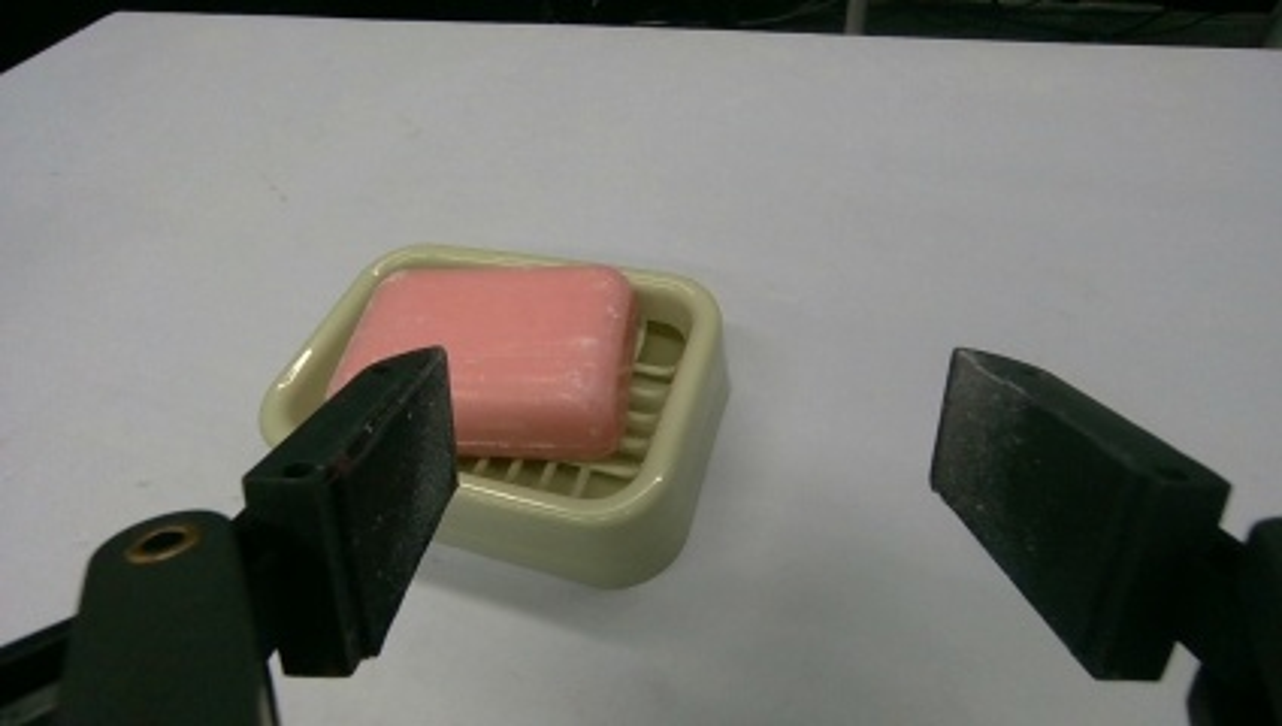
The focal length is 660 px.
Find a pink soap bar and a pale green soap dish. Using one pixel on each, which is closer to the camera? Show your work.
Pink soap bar: pixel (530, 325), depth ≈ 17.1 cm
Pale green soap dish: pixel (582, 521), depth ≈ 15.1 cm
Comparison: 15.1 < 17.1
Closer to the camera: pale green soap dish
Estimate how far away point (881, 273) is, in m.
0.230
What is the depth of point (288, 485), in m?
0.064
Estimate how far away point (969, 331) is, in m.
0.210
